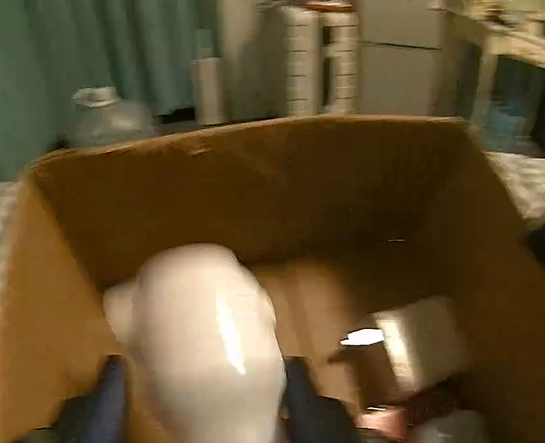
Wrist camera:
Question: I need the actual distance from the cardboard box located at (342, 165) to the spot at (242, 416), not the on-screen one. (Unit: centimetres)
Answer: 12.4 centimeters

Question: Could you estimate how far the white bottle located at (223, 378) is from the camera? (Unit: centimetres)
Answer: 8.7 centimeters

Question: How far apart are the spot at (482, 120) and the white bottle located at (223, 378) in real space, point to point? (Unit: centimetres)
Answer: 195.6 centimeters

